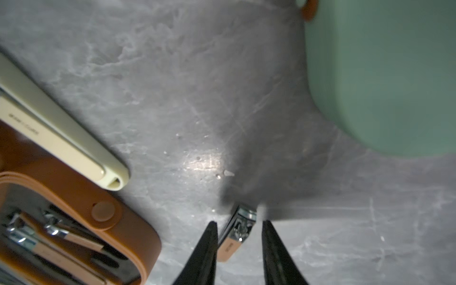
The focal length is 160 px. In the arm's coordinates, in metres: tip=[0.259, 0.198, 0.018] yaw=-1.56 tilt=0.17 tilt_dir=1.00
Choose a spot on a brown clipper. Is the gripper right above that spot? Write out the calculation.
Brown clipper: at (232, 244)
Spot straight below the gripper: (233, 217)
Error right in the image ~ 0.000 m
Error up in the image ~ -0.020 m
Image right, in the arm's axes = (cos(yaw), sin(yaw)) = (cos(-1.56), sin(-1.56)) = (0.011, -1.000)
Image up, in the arm's axes = (-sin(yaw), cos(yaw)) = (1.000, 0.011)
Move = error right * image right + error up * image up = 0.000 * (0.011, -1.000) + (-0.020) * (1.000, 0.011) = (-0.020, 0.000) m
Goal = tip + move = (0.259, 0.198) + (-0.020, 0.000) = (0.239, 0.198) m
Length of the move = sqrt((-0.020)**2 + 0.000**2) = 0.02000 m
Lined up (within 0.02 m)? 0.02000 >= 0.02, so no
